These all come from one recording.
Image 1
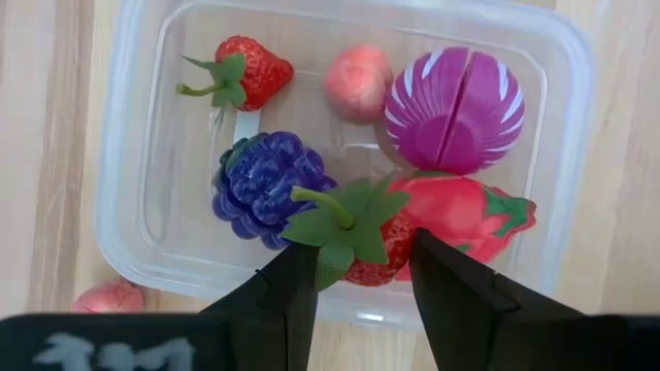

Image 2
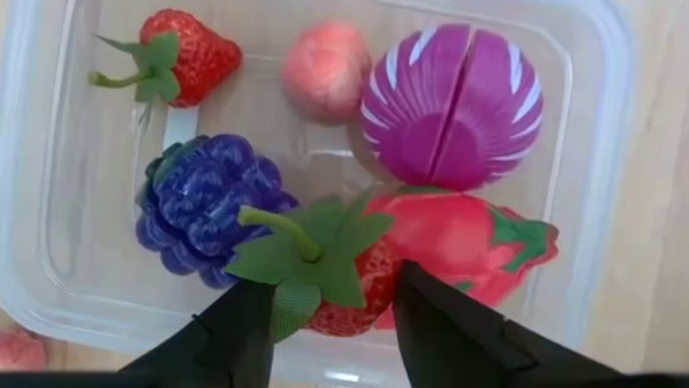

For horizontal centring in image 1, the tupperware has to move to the right.
